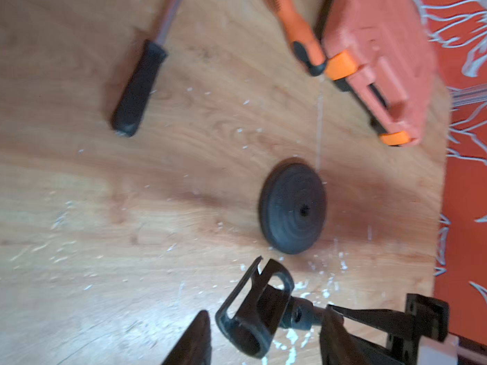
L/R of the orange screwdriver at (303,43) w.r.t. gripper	right
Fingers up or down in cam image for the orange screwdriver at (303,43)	up
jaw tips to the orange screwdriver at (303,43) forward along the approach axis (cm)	26.4
